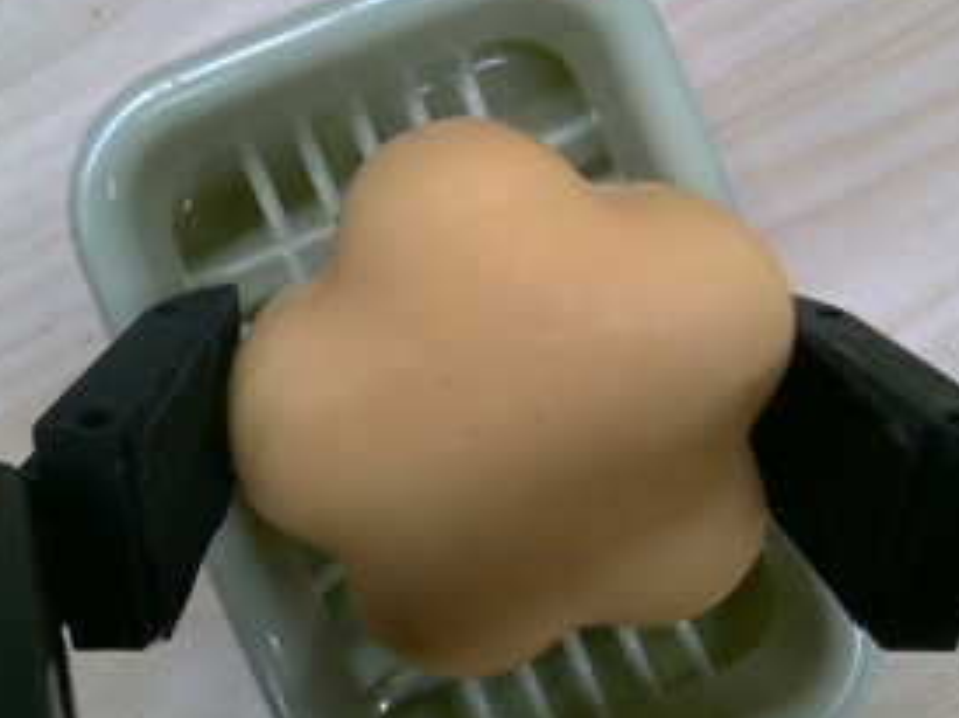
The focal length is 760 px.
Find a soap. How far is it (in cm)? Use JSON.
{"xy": [502, 383], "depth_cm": 7.5}
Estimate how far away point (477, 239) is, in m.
0.07
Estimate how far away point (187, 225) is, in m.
0.12
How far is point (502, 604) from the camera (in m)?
0.08
